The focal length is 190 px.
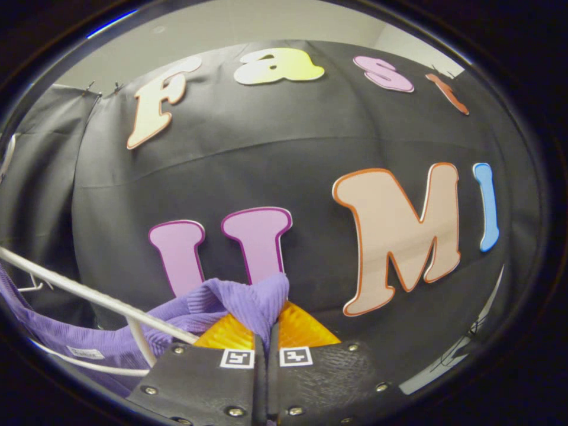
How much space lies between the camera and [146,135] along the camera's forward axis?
36.7 cm

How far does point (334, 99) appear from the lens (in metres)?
0.376

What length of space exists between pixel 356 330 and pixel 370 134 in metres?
0.477

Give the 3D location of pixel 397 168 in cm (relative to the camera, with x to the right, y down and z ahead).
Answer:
(24.0, -10.4, 33.9)

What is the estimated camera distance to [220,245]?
1.060 ft

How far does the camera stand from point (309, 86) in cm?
38.5

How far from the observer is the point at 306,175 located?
1.106 feet

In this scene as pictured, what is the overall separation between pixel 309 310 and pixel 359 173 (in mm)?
300

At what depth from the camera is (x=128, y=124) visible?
37.1 centimetres

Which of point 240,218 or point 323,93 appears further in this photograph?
point 323,93

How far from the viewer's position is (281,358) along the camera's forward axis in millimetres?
56

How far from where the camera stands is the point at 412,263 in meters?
0.309

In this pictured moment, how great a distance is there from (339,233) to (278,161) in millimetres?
183

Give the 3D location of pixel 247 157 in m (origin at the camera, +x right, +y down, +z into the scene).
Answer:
(-0.067, -0.121, 0.343)

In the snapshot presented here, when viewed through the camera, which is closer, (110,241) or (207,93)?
(110,241)

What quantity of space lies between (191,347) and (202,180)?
331mm

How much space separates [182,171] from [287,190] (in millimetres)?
217

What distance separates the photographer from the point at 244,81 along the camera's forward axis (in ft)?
1.266

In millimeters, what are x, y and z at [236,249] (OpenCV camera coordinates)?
(-84, 75, 326)

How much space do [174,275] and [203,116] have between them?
40.5 centimetres
